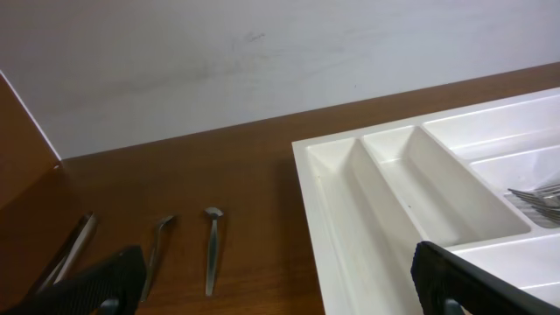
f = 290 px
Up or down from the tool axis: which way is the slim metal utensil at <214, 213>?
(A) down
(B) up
A
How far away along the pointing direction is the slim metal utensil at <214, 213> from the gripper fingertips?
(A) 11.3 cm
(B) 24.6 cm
B
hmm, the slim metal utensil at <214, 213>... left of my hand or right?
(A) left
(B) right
A
